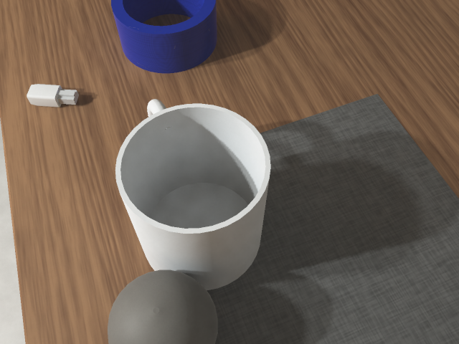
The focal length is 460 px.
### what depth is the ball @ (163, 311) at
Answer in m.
Roughly 0.252 m from the viewpoint.

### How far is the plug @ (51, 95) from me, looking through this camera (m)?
It's about 0.406 m away.

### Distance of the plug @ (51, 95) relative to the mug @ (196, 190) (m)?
About 0.161 m, straight-line.

